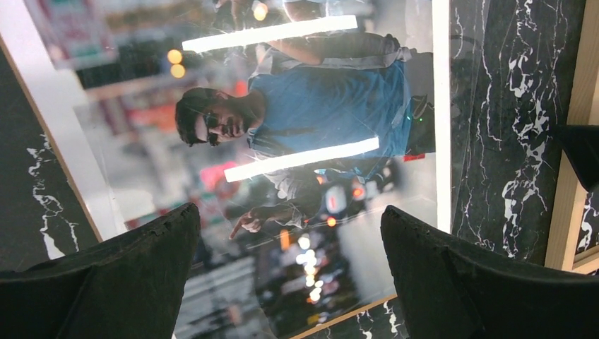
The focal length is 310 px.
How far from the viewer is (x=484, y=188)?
1.066 feet

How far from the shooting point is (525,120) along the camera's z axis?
31.5cm

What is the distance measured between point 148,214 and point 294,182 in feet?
0.362

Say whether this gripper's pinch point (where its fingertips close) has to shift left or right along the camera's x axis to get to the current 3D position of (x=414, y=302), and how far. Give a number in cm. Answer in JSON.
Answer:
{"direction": "right", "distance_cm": 4.5}

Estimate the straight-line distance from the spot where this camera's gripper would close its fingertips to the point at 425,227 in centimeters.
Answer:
6.4

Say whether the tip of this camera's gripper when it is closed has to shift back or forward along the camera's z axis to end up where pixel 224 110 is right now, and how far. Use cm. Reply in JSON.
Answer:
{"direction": "forward", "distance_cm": 6.3}

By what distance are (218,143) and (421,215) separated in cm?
20.8

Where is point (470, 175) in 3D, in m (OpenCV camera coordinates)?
(0.182, 0.003, 0.312)

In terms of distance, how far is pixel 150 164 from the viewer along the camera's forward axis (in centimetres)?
20.8

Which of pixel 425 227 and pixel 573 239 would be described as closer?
pixel 425 227

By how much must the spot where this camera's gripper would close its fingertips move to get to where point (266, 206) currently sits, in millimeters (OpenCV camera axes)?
(-20, 10, 96)

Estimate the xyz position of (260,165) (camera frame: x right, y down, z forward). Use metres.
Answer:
(-0.026, -0.005, 0.233)

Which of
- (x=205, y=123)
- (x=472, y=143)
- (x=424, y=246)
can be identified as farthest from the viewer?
(x=472, y=143)

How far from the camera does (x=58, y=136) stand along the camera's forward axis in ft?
0.606

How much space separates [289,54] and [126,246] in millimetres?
171

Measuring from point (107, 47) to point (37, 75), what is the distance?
1.60 inches

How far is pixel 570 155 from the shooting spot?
0.312 metres

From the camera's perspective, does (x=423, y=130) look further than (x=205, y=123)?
Yes

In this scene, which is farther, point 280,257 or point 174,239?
point 280,257

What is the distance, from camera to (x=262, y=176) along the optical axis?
23.7cm

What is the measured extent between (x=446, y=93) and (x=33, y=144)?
1.019 ft

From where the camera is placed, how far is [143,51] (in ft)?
0.611

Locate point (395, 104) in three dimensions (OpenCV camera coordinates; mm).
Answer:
(85, -57, 255)

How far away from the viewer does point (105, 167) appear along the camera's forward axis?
0.199 m

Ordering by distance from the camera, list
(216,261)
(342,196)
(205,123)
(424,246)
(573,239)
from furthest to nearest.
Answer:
(573,239)
(342,196)
(216,261)
(205,123)
(424,246)

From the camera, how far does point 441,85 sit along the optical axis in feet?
0.867

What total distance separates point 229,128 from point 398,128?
144 mm
